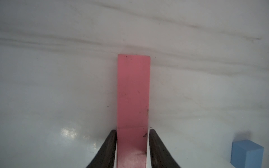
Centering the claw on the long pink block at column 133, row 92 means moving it 0.000 metres left and 0.045 metres up.
